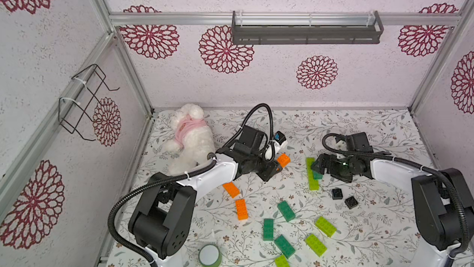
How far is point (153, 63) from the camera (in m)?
1.094
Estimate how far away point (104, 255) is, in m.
0.867
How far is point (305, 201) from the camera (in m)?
0.960
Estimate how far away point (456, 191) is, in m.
0.522
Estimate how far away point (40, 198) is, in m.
0.689
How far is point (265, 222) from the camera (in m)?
0.895
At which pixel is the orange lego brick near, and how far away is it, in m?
(243, 214), 0.915 m
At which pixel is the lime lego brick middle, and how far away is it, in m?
(323, 225), 0.891 m
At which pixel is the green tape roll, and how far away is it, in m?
(209, 255), 0.804 m
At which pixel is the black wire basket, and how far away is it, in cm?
(69, 112), 73.6 cm
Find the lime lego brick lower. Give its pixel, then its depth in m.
(317, 245), 0.846 m
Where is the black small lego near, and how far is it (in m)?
(351, 202), 0.941 m
